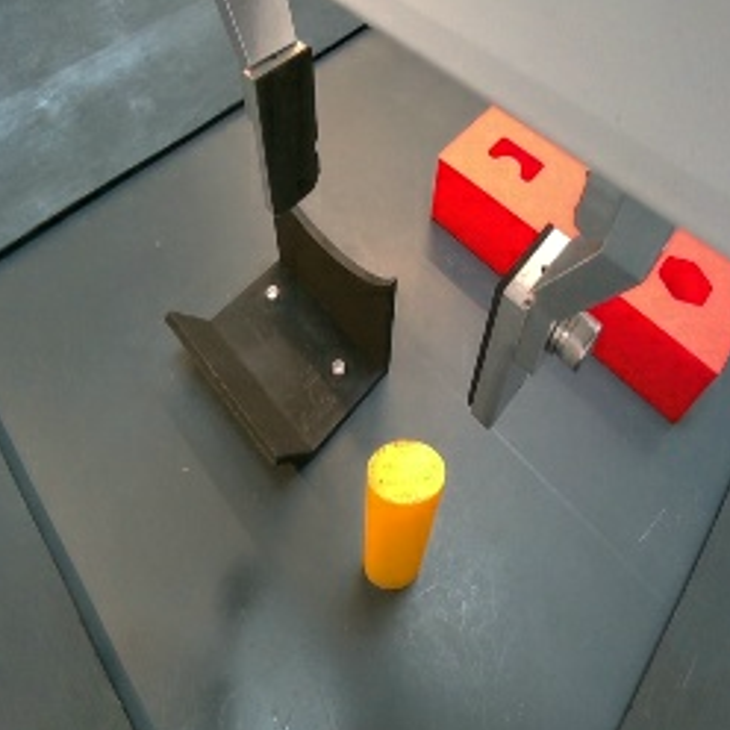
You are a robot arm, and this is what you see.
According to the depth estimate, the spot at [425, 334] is 36.0 centimeters from the camera.
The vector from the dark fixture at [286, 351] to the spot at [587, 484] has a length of 22.0 centimeters.
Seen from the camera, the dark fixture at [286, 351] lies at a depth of 34.0 centimeters.
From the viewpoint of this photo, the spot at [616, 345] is 33.5 centimeters away.
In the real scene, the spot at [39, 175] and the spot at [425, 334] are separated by 38.2 centimeters, point to point.
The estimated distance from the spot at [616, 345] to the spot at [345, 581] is 23.0 centimeters.
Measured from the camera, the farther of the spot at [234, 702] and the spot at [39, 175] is the spot at [39, 175].
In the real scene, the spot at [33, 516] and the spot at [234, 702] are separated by 16.1 centimeters, point to point.
